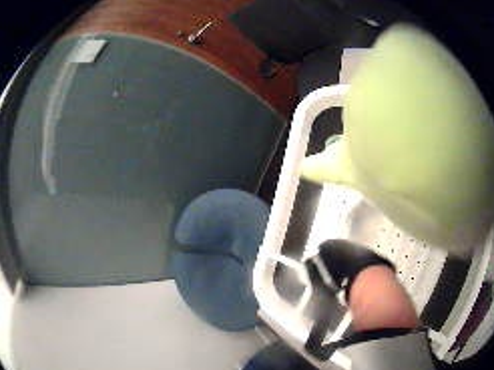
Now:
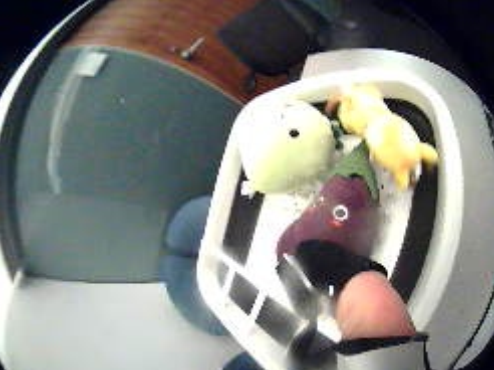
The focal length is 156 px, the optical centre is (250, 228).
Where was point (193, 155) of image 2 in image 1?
[200, 145]
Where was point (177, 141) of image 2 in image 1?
[182, 130]
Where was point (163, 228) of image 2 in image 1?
[171, 224]
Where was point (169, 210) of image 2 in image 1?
[177, 204]
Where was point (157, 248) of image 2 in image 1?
[164, 245]
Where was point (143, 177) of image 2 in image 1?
[146, 171]
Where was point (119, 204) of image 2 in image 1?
[121, 201]
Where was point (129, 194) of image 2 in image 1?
[132, 190]
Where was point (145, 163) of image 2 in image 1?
[148, 156]
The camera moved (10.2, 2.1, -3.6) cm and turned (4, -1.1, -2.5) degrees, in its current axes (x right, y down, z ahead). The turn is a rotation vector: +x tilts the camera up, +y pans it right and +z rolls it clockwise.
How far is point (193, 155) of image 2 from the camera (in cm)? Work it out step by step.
Same point in image 1: (200, 145)
Lens distortion: too large to triangulate
Depth by eye: about 91.9 cm
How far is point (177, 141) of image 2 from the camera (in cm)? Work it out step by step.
Same point in image 1: (182, 130)
Lens distortion: too large to triangulate
Depth by eye: about 81.2 cm
